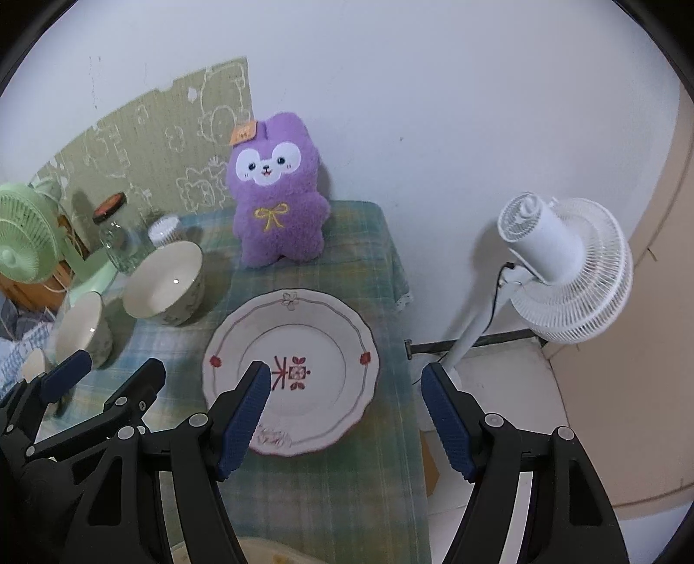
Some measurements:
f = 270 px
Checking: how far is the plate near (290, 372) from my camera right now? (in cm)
I'd say 26.3 cm.

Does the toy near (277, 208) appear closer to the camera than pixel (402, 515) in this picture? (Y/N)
N.

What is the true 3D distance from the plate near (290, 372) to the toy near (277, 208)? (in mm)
Close to 199 mm.

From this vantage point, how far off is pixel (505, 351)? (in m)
It's about 1.013 m away.

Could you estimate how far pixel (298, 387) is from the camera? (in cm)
About 25.3 cm.

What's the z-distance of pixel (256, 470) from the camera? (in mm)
It's 205 mm away.

